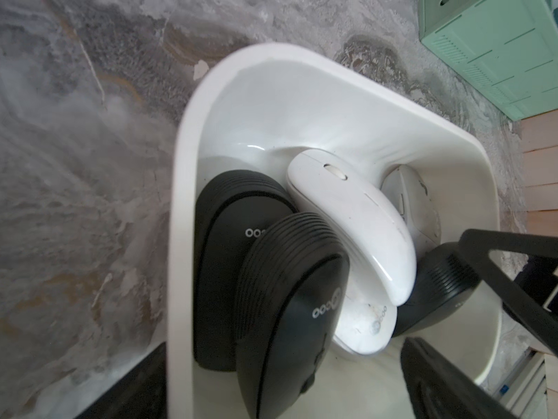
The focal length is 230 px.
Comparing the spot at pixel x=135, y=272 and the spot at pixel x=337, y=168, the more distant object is the spot at pixel x=337, y=168.
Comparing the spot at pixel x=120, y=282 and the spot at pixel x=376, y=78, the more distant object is the spot at pixel x=376, y=78.
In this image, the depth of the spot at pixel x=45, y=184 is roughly 0.102 meters.
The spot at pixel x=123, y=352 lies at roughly 0.111 meters from the camera.
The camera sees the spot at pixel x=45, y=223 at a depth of 0.101 meters.
